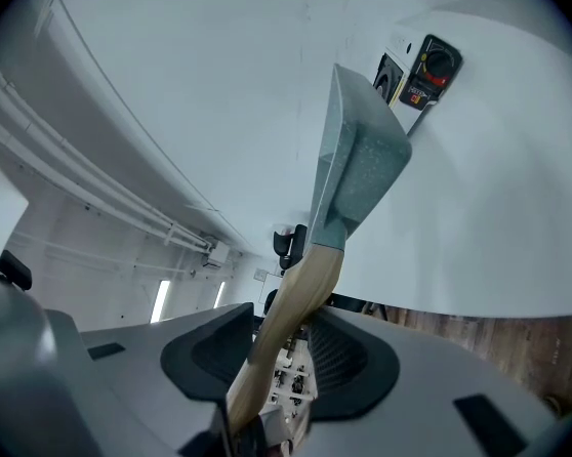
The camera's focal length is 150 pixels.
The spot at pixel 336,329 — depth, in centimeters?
6.8 centimeters
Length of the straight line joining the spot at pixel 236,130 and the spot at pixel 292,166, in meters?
0.195 meters
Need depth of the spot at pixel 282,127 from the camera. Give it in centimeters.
32.0 centimeters
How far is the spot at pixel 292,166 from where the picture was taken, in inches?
18.1 inches
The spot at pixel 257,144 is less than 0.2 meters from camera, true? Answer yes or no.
no
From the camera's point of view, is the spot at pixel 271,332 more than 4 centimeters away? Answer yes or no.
yes
